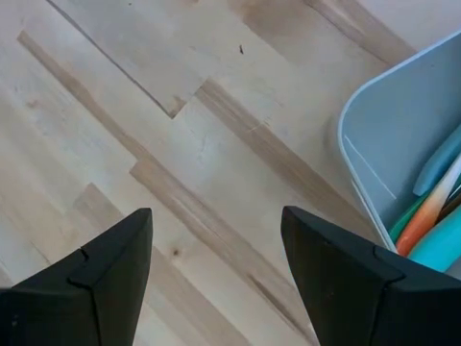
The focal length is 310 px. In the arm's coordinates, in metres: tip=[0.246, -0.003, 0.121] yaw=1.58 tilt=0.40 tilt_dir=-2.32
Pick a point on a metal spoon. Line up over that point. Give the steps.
Metal spoon: pixel (423, 221)
Going straight down, the gripper lands at: (259, 180)
Offset right in the picture ≈ 0.102 m
Offset up in the picture ≈ -0.020 m
Picture right, in the arm's axes = (cos(yaw), sin(yaw)) = (cos(1.58), sin(1.58)) = (-0.009, 1.000)
Picture up, in the arm's axes = (-sin(yaw), cos(yaw)) = (-1.000, -0.009)
Move = offset right · picture right + offset up · picture up = 0.102 · (-0.009, 1.000) + (-0.020) · (-1.000, -0.009) = (0.019, 0.102) m
New position = tip + move = (0.246, -0.003) + (0.019, 0.102) = (0.265, 0.099) m
Distance to move = √(0.019² + 0.102²) = 0.104 m
Lined up already (within 0.02 m)? 0.104 ≥ 0.02, so no
